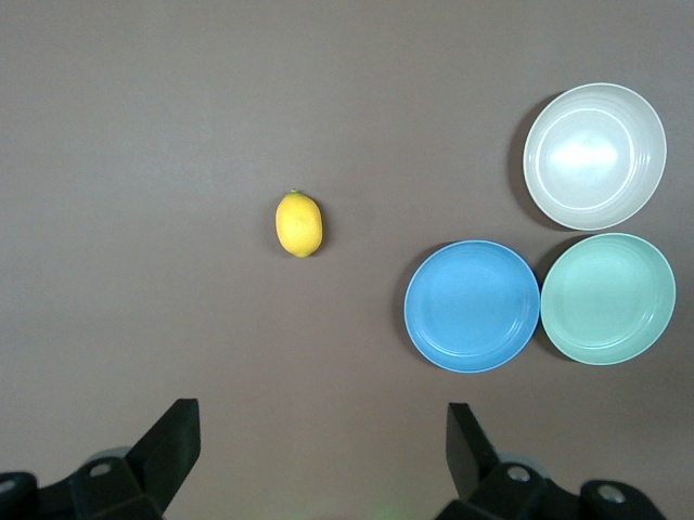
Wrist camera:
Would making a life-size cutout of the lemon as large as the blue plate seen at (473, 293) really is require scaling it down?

No

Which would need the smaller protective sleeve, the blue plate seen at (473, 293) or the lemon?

The lemon

